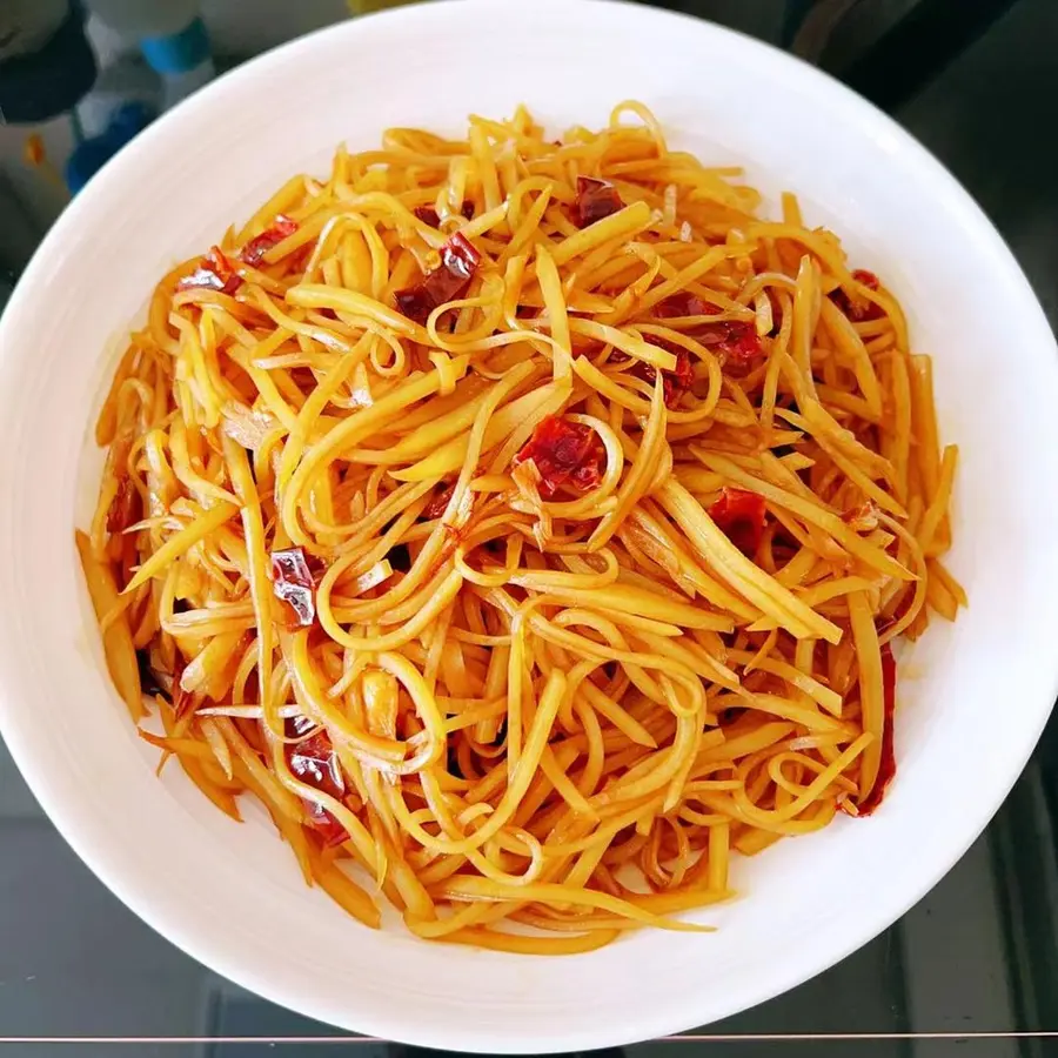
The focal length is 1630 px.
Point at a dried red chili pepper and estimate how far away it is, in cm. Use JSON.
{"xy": [885, 737], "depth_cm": 35.1}
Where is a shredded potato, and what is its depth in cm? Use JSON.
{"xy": [521, 527], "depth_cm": 33.4}
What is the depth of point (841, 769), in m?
0.34
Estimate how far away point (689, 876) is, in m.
0.35
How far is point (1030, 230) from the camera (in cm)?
43.8
